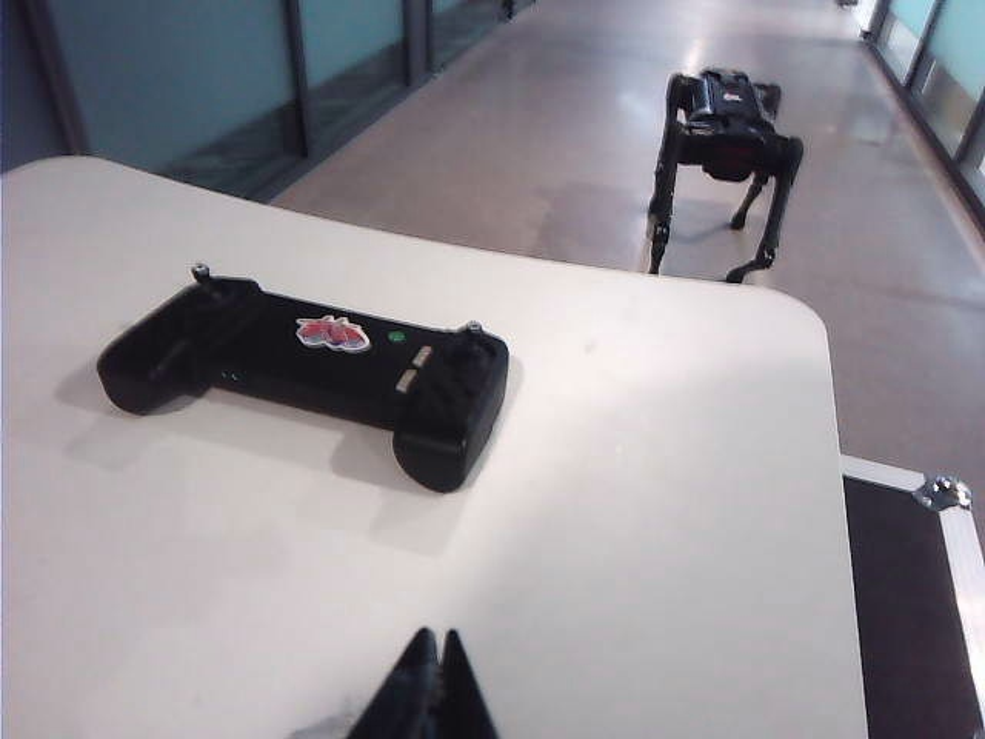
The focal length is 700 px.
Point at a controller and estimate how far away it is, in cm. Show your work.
Position in the image: (310, 367)
Opposite edges: (135, 324), (496, 417)
Size in the image = √((496 - 135)² + (417 - 324)²) = 373 px
Actual size ≈ 21.5 cm
Depth = focal length × actual size / size in the image = 700 × 21.5 / 373 = 40.3 cm
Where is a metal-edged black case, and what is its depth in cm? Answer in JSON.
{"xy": [908, 618], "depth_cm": 54.0}
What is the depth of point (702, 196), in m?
2.402
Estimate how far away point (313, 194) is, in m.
2.263
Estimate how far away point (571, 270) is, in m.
0.559
